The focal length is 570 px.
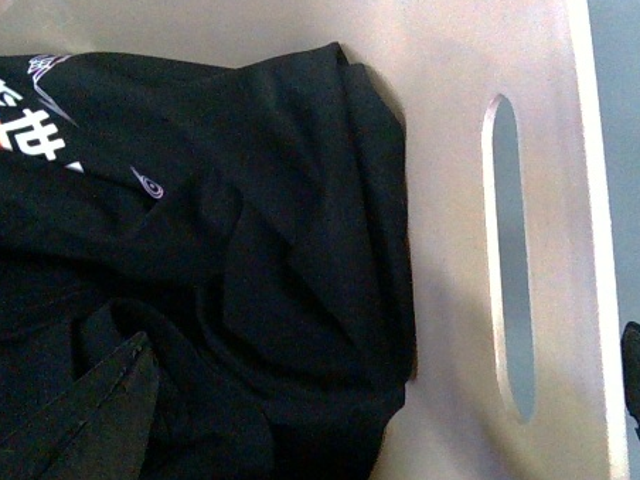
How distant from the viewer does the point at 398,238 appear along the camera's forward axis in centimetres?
23.3

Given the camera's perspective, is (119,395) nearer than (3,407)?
Yes

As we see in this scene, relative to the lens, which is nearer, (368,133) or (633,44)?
(368,133)

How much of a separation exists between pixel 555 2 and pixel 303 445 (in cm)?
22.5

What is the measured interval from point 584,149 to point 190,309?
22.1 cm

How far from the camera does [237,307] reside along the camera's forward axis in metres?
0.253

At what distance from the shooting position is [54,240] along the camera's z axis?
0.271 meters

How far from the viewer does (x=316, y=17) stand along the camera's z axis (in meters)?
0.243

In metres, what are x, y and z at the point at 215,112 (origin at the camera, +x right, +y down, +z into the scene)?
(-0.045, -0.056, 0.245)

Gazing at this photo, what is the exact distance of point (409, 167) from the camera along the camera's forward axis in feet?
0.737

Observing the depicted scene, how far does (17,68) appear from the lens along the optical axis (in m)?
0.261

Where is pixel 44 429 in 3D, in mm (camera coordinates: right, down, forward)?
(-36, 25, 75)

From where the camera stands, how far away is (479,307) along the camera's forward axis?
6.29 inches

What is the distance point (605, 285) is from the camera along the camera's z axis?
0.089 metres

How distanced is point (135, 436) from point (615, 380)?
77 mm

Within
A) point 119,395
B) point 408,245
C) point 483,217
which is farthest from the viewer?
point 408,245

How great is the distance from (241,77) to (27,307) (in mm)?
141

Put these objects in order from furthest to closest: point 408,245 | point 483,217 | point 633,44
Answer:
1. point 633,44
2. point 408,245
3. point 483,217

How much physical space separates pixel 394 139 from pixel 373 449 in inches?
6.07

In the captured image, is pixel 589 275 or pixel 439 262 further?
pixel 439 262

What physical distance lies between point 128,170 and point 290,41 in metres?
0.102

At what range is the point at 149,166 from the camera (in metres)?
0.272

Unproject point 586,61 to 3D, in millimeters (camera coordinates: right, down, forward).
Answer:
(46, -30, 94)
